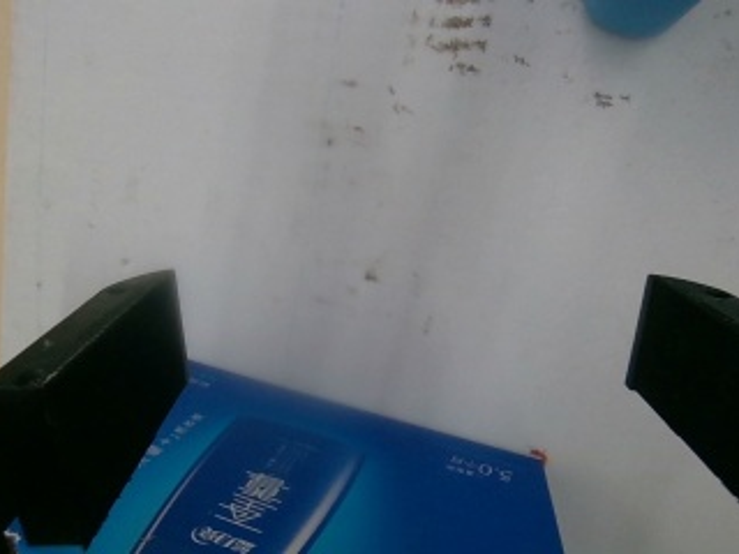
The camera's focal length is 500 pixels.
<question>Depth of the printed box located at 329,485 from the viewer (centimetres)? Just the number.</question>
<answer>21.4</answer>
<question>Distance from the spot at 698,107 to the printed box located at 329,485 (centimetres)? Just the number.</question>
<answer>24.0</answer>
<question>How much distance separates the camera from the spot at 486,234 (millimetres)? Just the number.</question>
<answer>261</answer>
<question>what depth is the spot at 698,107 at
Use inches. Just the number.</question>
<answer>9.2</answer>
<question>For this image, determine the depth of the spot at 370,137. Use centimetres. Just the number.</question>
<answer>26.4</answer>
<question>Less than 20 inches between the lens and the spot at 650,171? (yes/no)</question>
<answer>Yes.</answer>
